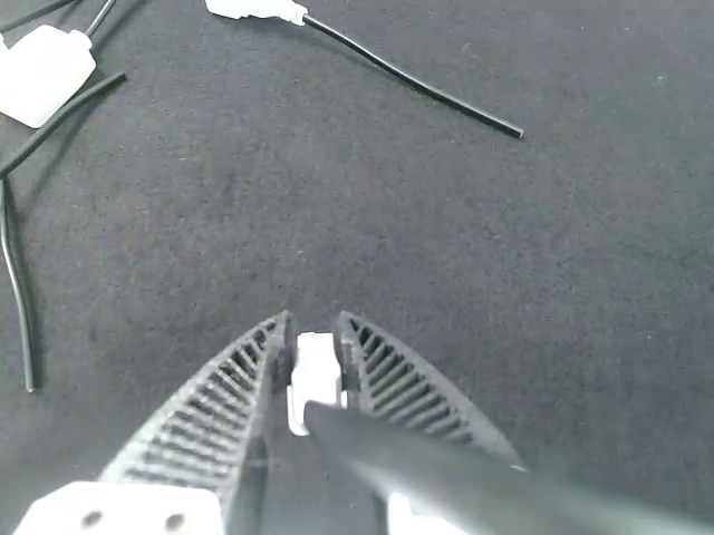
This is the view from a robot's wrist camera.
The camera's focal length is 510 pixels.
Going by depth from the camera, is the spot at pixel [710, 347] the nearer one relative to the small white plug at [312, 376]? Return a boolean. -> false
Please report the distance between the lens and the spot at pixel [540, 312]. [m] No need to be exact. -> 0.21 m
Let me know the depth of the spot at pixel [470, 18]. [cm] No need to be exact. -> 28 cm
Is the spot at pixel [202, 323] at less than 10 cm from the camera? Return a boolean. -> false
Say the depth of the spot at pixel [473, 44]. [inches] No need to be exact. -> 11 in
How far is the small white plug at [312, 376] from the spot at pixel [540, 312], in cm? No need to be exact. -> 13 cm
